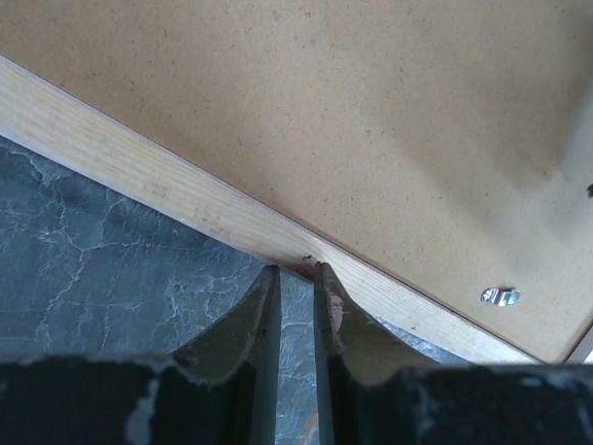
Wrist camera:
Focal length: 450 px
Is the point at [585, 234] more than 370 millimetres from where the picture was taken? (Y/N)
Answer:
N
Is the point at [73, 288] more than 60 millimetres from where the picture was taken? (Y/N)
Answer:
Y
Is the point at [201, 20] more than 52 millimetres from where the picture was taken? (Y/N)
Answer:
Y
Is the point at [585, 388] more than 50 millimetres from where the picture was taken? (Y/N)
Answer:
N
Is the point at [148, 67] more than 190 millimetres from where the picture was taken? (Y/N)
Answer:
N
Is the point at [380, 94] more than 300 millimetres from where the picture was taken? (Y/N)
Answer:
N
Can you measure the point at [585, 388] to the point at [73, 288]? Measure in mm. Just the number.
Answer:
142
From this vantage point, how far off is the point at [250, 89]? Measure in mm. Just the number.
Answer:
130
